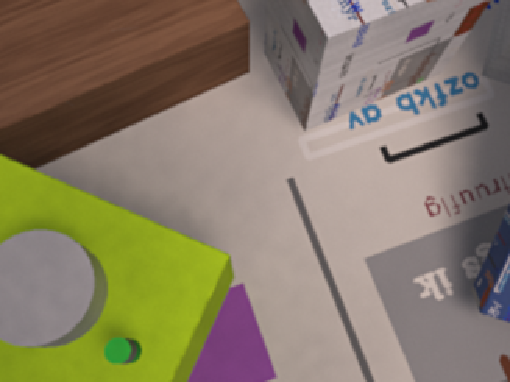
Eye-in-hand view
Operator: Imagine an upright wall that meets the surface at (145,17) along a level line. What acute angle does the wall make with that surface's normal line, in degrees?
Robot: 0
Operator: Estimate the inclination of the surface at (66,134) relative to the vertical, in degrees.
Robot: 0
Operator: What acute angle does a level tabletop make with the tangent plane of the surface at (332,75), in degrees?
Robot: 90
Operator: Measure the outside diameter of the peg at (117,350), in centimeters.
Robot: 0.6
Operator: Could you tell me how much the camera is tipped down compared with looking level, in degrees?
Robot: 74
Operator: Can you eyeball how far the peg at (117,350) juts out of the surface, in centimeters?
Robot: 1.4
